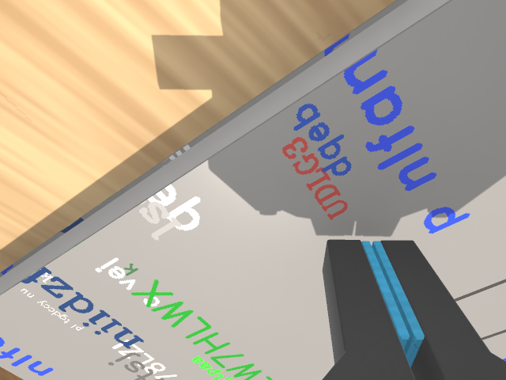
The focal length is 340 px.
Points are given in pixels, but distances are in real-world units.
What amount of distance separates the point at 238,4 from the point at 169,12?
0.061 feet

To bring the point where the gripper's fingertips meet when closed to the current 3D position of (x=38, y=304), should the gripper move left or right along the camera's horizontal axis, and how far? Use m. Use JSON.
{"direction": "left", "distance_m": 0.099}

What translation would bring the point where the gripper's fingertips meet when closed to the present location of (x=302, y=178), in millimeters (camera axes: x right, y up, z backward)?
(-16, 19, -1)

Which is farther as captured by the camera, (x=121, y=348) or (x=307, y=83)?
(x=121, y=348)

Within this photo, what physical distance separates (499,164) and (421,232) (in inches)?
0.99

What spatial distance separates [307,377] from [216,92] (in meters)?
0.110

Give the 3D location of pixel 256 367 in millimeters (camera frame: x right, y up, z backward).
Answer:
(1, -66, -129)

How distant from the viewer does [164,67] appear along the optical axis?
0.099 meters

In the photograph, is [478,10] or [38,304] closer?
[478,10]

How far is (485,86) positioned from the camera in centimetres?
7.5

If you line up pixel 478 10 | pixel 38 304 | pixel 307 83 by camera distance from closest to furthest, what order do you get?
pixel 478 10, pixel 307 83, pixel 38 304

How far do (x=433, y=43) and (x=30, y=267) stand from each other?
139mm

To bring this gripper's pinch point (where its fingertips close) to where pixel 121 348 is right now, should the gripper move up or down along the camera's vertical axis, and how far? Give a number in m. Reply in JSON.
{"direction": "down", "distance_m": 0.041}

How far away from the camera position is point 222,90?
102 millimetres

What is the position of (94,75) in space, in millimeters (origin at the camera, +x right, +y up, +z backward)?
(-46, 33, -100)

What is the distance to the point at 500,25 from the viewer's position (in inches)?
2.71

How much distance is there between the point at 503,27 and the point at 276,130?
5.0cm

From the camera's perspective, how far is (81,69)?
0.326 ft

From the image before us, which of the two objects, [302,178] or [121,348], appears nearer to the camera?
[302,178]

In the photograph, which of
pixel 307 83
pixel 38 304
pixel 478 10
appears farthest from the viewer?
pixel 38 304

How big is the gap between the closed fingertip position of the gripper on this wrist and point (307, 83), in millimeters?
46

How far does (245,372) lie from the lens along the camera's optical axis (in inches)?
5.17

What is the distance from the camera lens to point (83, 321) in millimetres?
117

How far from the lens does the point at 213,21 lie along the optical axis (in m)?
0.093

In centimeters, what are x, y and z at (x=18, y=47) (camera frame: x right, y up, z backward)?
(-6.6, 4.0, -9.7)

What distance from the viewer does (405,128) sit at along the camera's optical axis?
0.080m

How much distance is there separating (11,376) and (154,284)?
0.105m
